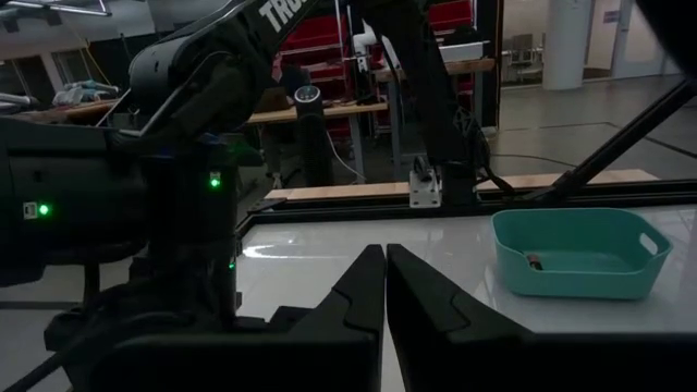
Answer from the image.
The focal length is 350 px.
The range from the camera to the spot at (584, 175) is 52.5 cm.
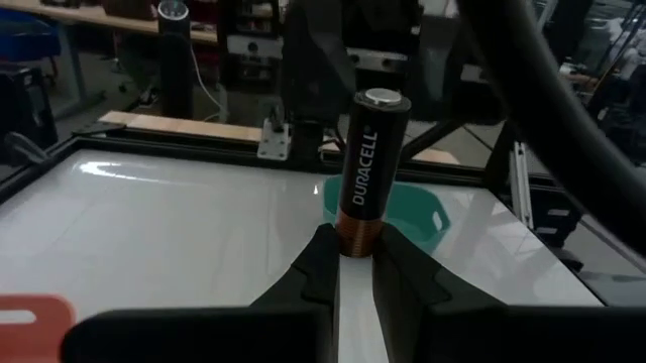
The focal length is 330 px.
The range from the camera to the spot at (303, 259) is 7.9 cm.
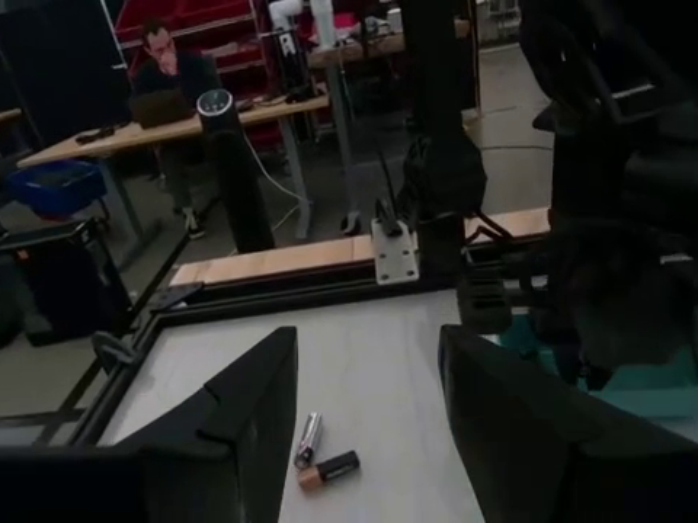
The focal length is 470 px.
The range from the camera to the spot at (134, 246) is 303.3 cm.
